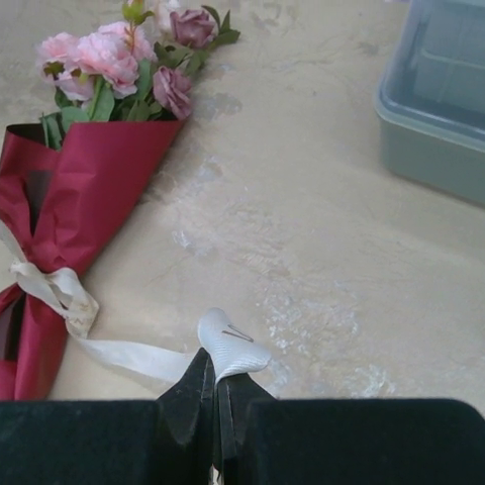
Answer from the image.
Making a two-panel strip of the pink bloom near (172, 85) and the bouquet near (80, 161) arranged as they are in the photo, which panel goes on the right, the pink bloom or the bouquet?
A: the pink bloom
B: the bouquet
A: the pink bloom
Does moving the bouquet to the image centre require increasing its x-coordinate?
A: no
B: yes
B: yes
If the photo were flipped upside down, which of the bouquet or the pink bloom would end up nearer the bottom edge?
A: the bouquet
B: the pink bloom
B: the pink bloom
